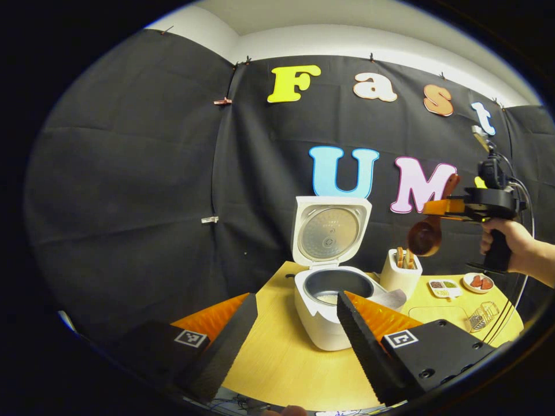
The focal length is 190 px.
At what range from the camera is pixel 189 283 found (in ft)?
2.588

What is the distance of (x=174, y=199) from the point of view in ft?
2.406

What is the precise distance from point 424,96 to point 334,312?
117.4 centimetres

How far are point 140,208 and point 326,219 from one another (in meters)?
0.675

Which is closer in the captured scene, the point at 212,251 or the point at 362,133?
the point at 362,133

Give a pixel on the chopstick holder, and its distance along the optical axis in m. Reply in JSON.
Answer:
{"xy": [401, 271], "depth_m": 0.482}

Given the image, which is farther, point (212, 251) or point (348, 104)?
point (212, 251)

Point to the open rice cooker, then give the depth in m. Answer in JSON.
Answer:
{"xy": [325, 289], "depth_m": 0.541}

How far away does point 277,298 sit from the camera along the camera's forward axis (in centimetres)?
60.7

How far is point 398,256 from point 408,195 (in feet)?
1.197

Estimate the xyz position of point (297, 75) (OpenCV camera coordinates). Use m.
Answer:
(0.088, -0.865, 0.796)

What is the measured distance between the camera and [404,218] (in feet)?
2.360

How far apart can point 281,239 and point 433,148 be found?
0.958 meters

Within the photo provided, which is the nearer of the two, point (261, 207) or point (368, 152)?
point (368, 152)

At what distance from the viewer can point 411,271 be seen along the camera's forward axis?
18.21 inches

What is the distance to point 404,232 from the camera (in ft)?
2.378

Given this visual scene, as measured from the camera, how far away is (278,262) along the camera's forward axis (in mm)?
960

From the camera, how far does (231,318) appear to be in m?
0.097

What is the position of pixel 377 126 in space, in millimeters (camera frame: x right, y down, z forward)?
(463, -450, 707)

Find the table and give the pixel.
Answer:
(282, 357)
